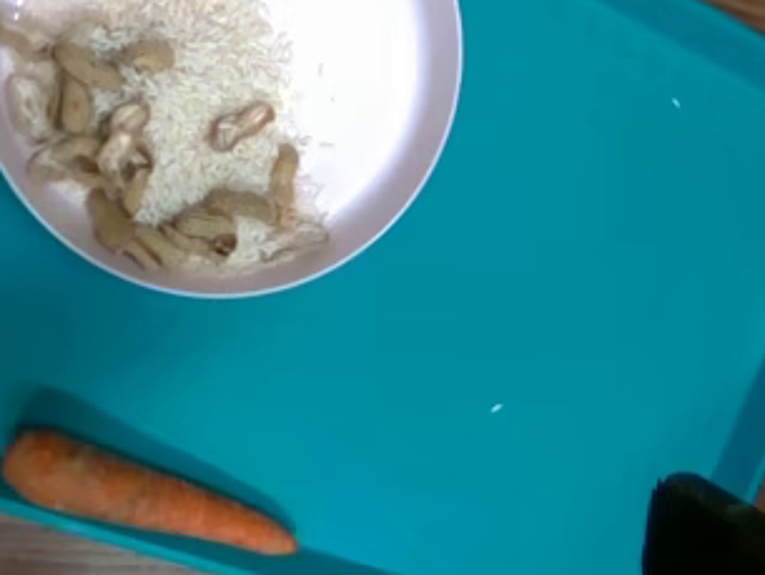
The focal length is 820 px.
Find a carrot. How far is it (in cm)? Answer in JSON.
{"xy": [71, 475], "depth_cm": 30.9}
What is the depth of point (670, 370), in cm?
38.9
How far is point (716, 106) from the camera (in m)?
0.375
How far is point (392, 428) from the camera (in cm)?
36.2
